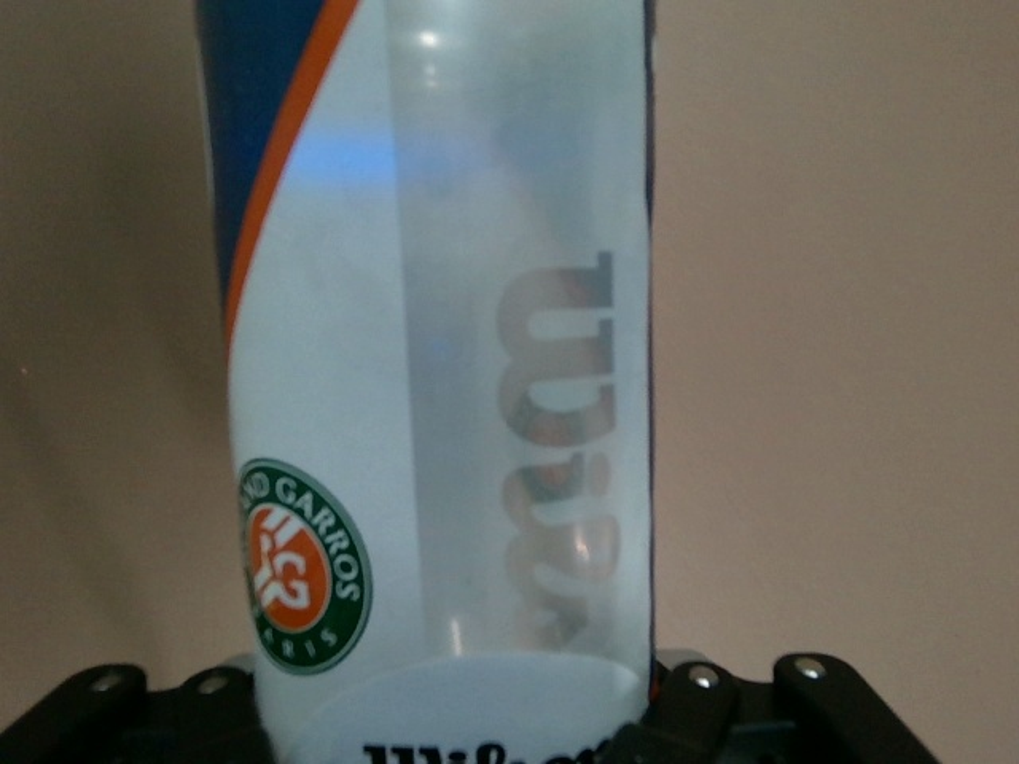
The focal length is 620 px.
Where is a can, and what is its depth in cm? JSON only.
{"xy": [430, 163], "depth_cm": 7.6}
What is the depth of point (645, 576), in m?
0.100
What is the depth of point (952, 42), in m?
0.234
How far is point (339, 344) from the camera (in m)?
0.078
